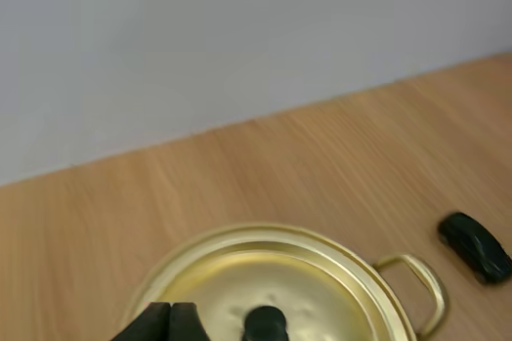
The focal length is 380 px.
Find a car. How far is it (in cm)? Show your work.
Pixel: (477, 245)
Edge pixels: (463, 261), (491, 234)
Size in pixels = √((491 − 463)² + (261 − 234)²) = 39 px
Physical size ≈ 3.1 cm
Depth = focal length × physical size ÷ size in pixels = 380 × 3.1 ÷ 39 = 30.2 cm
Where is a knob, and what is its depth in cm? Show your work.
Pixel: (265, 333)
Edge pixels: (241, 336), (287, 336)
Size in pixels = 287 − 241 = 46 px
Physical size ≈ 2.6 cm
Depth = focal length × physical size ÷ size in pixels = 380 × 2.6 ÷ 46 = 21.5 cm
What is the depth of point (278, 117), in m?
0.46
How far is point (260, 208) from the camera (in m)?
0.38
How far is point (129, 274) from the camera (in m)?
0.34
